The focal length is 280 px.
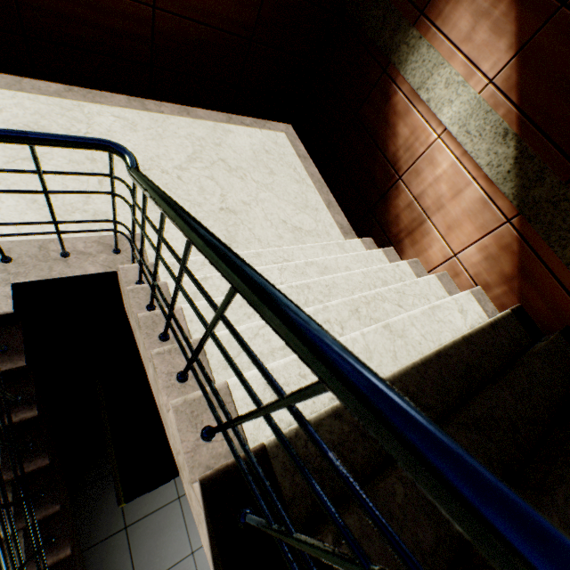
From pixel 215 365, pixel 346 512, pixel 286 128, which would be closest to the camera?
pixel 346 512

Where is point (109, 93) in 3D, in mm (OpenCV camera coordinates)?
(-1873, -2055, 3051)

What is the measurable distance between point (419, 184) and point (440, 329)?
5.24ft

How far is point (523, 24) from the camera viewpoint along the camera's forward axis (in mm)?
2072

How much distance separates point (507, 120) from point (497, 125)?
0.06 meters

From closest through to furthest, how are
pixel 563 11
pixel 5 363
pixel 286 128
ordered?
1. pixel 5 363
2. pixel 563 11
3. pixel 286 128

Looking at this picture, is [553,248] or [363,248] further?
[363,248]

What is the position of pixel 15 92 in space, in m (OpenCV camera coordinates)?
(-2.41, -1.73, 2.55)

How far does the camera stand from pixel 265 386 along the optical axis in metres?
1.30

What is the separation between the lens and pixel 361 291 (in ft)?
7.88

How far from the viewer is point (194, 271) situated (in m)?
2.23

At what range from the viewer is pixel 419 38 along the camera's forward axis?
263 centimetres

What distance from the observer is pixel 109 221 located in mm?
1924

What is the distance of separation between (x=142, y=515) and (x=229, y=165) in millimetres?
3787

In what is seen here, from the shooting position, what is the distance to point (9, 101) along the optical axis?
2477mm

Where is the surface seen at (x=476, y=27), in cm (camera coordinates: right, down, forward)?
(154, -208, 230)

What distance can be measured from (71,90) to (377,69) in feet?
10.3

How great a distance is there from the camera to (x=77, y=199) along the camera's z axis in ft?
7.54

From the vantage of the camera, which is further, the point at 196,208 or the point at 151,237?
the point at 196,208

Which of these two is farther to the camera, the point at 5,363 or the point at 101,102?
the point at 101,102

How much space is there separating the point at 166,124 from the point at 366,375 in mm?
3696

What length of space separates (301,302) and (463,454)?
179 centimetres

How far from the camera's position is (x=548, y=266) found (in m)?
2.18
